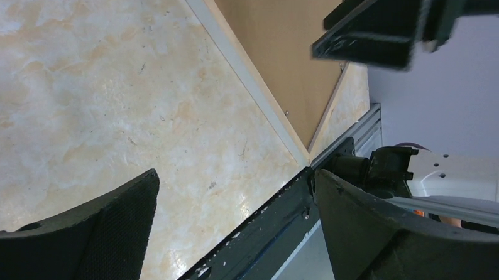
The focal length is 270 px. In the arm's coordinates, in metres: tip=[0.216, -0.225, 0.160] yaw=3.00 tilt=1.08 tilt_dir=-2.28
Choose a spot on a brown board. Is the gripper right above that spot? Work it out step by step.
Brown board: at (274, 18)
Where the gripper would land: (123, 157)
Offset right in the image ~ 0.214 m
Offset up in the image ~ 0.189 m
Image right, in the arm's axes = (cos(yaw), sin(yaw)) = (cos(3.00), sin(3.00)) = (-0.990, 0.141)
Image up, in the arm's axes = (-sin(yaw), cos(yaw)) = (-0.141, -0.990)
Move = offset right * image right + offset up * image up = 0.214 * (-0.990, 0.141) + 0.189 * (-0.141, -0.990) = (-0.239, -0.157) m
Goal = tip + move = (0.216, -0.225) + (-0.239, -0.157) = (-0.023, -0.382) m
Distance to move = sqrt((-0.239)**2 + (-0.157)**2) = 0.286 m
Lined up (within 0.02 m)? 0.286 >= 0.02, so no
